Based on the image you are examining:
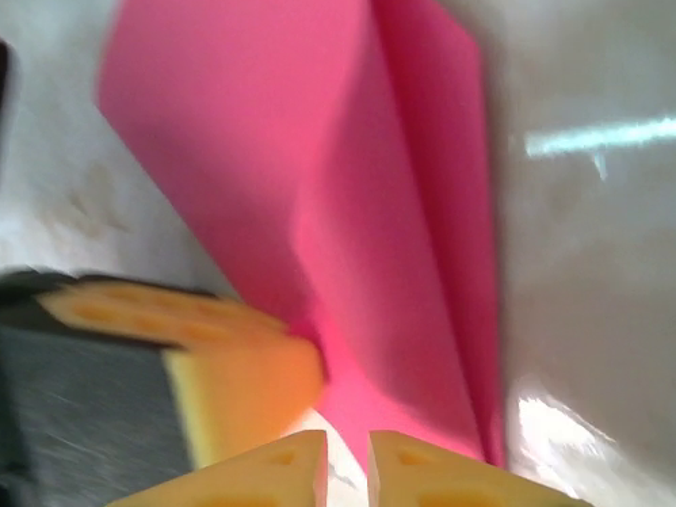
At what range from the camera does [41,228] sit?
0.776ft

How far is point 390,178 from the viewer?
0.102 m

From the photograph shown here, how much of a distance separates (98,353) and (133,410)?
0.013 meters

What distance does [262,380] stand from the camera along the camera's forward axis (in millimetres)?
112

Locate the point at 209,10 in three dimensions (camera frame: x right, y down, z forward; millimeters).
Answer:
(-31, -58, 127)

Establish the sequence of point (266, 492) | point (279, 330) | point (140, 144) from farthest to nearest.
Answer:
point (140, 144) → point (279, 330) → point (266, 492)

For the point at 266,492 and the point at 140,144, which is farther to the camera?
the point at 140,144

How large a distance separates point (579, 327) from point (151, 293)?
105mm

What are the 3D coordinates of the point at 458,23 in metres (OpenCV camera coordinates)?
(0.021, -0.039, 0.090)

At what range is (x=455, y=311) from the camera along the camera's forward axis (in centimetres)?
10.2

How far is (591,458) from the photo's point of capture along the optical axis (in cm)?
9.4

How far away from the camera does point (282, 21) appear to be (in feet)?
0.368

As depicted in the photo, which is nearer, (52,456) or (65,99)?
(52,456)

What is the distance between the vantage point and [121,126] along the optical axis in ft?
0.553

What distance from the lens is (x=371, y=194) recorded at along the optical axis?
0.342 ft

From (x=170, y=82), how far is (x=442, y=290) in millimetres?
95

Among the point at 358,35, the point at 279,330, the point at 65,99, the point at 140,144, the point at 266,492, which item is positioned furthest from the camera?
the point at 65,99

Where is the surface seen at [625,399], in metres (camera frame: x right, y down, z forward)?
(0.048, 0.024, 0.088)

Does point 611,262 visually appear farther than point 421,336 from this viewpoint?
No

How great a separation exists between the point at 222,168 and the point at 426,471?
93 millimetres

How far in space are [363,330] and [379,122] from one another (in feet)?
0.139

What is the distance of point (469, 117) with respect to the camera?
9.1cm
